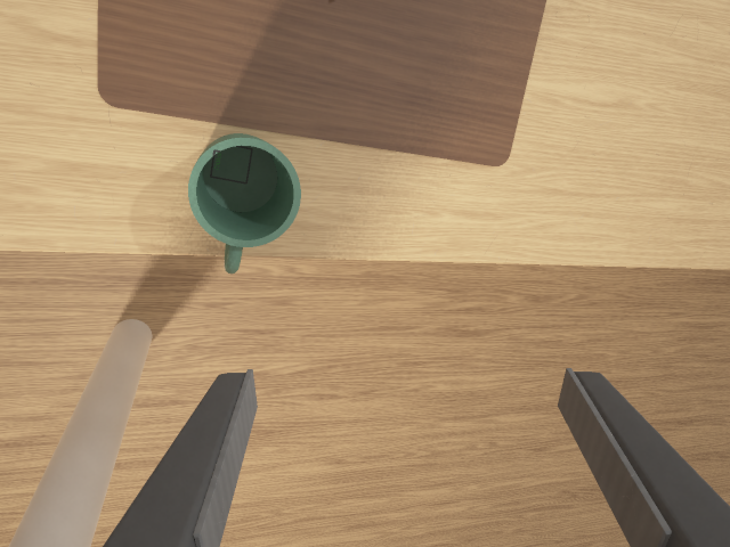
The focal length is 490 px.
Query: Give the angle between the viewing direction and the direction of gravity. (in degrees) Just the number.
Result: 24
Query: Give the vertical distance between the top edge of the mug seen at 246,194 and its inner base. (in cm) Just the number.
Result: 8.9
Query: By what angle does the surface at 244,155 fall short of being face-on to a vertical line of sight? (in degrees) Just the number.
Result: 0
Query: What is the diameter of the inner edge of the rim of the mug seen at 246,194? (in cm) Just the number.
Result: 6.3
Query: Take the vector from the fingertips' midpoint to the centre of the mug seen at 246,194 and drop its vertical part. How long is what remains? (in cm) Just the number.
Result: 2.2
